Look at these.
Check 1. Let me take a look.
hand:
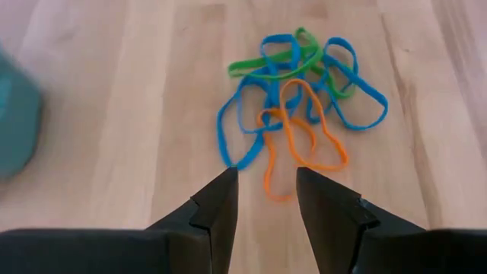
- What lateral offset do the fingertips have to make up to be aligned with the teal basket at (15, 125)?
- 6.7 inches to the left.
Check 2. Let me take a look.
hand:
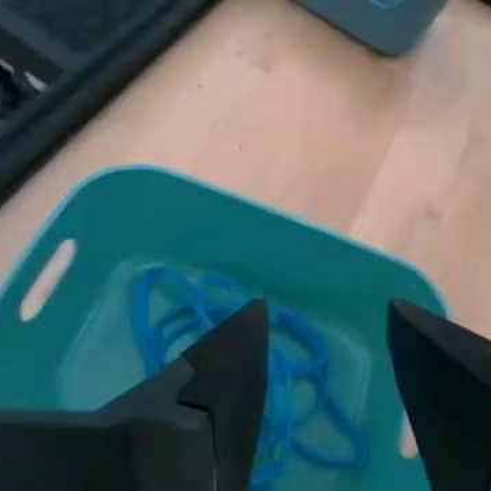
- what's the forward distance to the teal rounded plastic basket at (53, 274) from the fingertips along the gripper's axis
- 2.4 inches.
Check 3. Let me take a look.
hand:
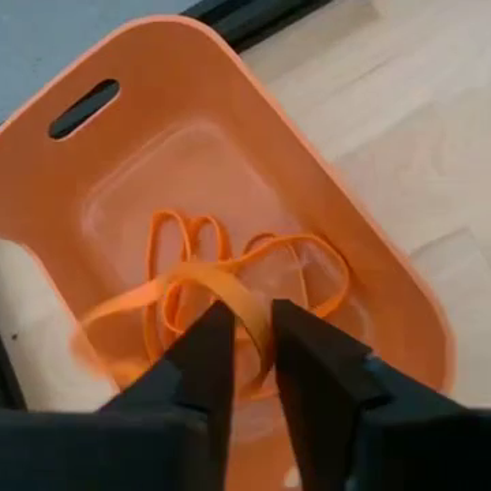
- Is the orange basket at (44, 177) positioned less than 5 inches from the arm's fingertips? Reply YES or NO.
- YES.
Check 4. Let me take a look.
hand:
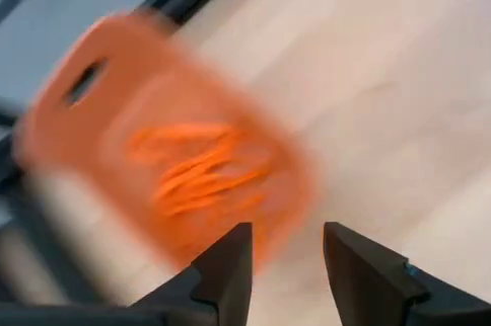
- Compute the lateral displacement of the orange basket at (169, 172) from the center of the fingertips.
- 2.8 inches to the left.
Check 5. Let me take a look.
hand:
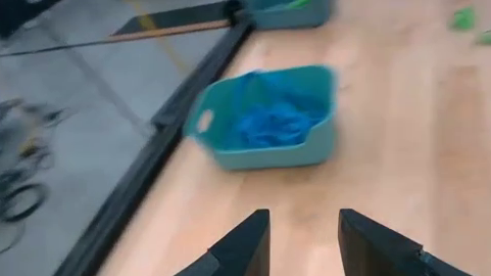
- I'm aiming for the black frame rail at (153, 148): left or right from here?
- Left.
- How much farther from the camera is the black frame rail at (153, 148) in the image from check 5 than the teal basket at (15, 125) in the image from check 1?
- 9.9 inches.
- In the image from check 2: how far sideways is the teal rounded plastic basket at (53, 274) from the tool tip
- 4.0 inches to the left.
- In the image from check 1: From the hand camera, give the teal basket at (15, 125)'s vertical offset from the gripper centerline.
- 0.3 inches up.
